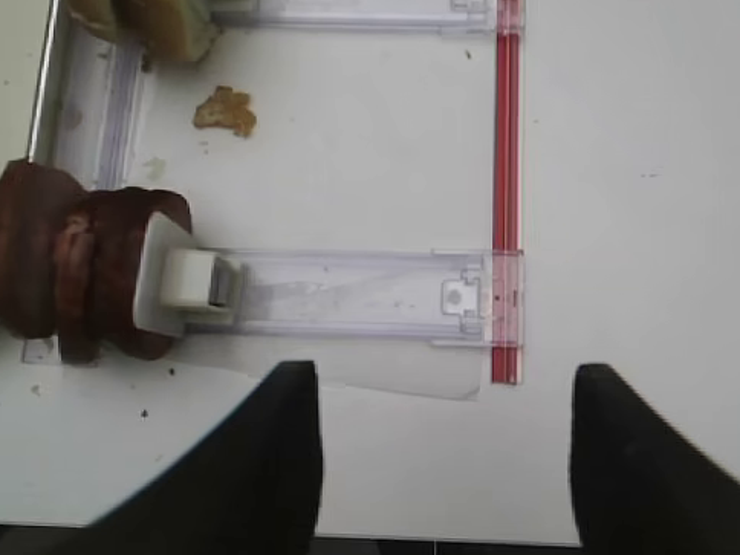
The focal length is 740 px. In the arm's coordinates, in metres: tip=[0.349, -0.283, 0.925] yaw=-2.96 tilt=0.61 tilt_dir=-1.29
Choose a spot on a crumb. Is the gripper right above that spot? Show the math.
Crumb: pixel (223, 109)
Spot straight below the gripper: (474, 402)
Offset right in the image ≈ -0.104 m
Offset up in the image ≈ 0.119 m
Image right, in the arm's axes = (cos(yaw), sin(yaw)) = (cos(-2.96), sin(-2.96)) = (-0.984, -0.181)
Image up, in the arm's axes = (-sin(yaw), cos(yaw)) = (0.181, -0.984)
Move = offset right × image right + offset up × image up = -0.104 × (-0.984, -0.181) + 0.119 × (0.181, -0.984) = (0.124, -0.098) m
Target = tip + move = (0.349, -0.283) + (0.124, -0.098) = (0.473, -0.381) m
Distance to move = √(0.124² + (-0.098)²) = 0.158 m
Lined up (within 0.02 m)? 0.158 ≥ 0.02, so no
